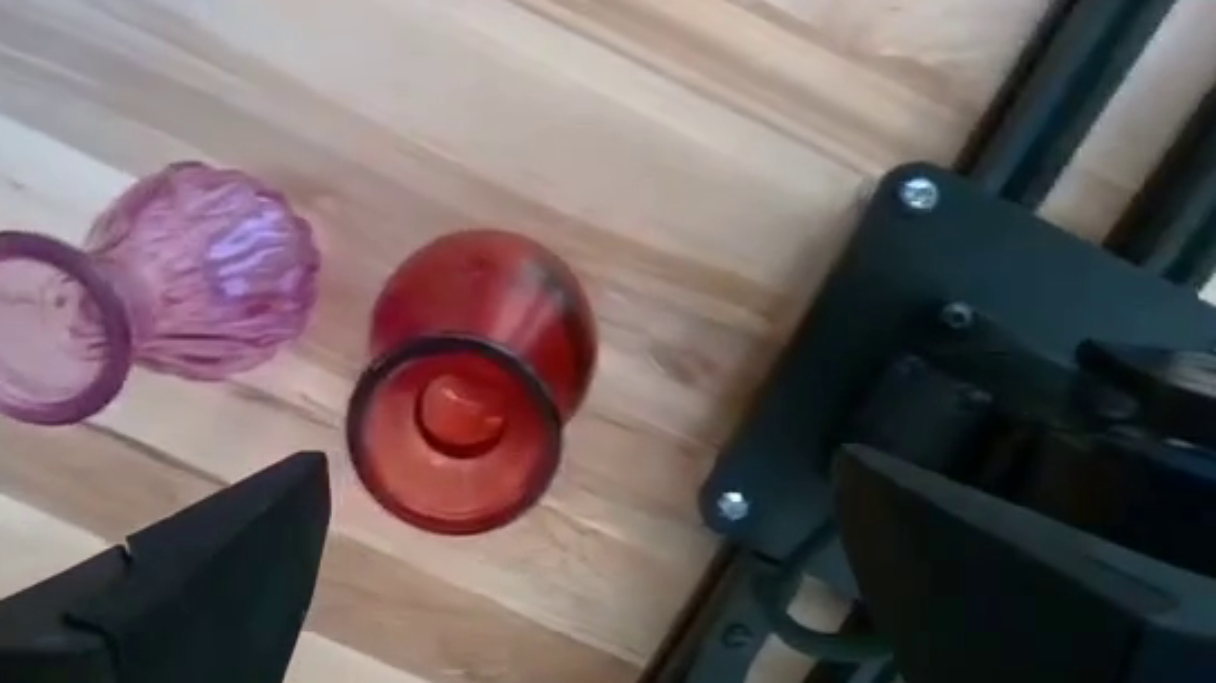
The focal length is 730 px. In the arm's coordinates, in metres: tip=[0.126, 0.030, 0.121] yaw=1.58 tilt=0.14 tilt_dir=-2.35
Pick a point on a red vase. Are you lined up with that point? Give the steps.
Red vase: pixel (466, 397)
Where the gripper would land: (588, 303)
Offset right in the picture ≈ -0.024 m
Offset up in the picture ≈ 0.000 m
Picture right, in the arm's axes = (cos(yaw), sin(yaw)) = (cos(1.58), sin(1.58)) = (-0.009, 1.000)
Picture up, in the arm's axes = (-sin(yaw), cos(yaw)) = (-1.000, -0.009)
Move = offset right × picture right + offset up × picture up = -0.024 × (-0.009, 1.000) + 0.000 × (-1.000, -0.009) = (0.000, -0.024) m
Goal = tip + move = (0.126, 0.030) + (0.000, -0.024) = (0.126, 0.006) m
Length of the move = √(0.000² + (-0.024)²) = 0.024 m
Lined up (within 0.02 m)? 0.024 ≥ 0.02, so no
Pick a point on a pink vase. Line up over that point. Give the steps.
Pink vase: pixel (182, 296)
Where the gripper would land: (588, 303)
Offset right in the picture ≈ -0.096 m
Offset up in the picture ≈ 0.015 m
Picture right, in the arm's axes = (cos(yaw), sin(yaw)) = (cos(1.58), sin(1.58)) = (-0.009, 1.000)
Picture up, in the arm's axes = (-sin(yaw), cos(yaw)) = (-1.000, -0.009)
Move = offset right × picture right + offset up × picture up = -0.096 × (-0.009, 1.000) + 0.015 × (-1.000, -0.009) = (-0.014, -0.096) m
Goal = tip + move = (0.126, 0.030) + (-0.014, -0.096) = (0.112, -0.066) m
Length of the move = √((-0.014)² + (-0.096)²) = 0.097 m
Already lined up (within 0.02 m)? 0.097 ≥ 0.02, so no
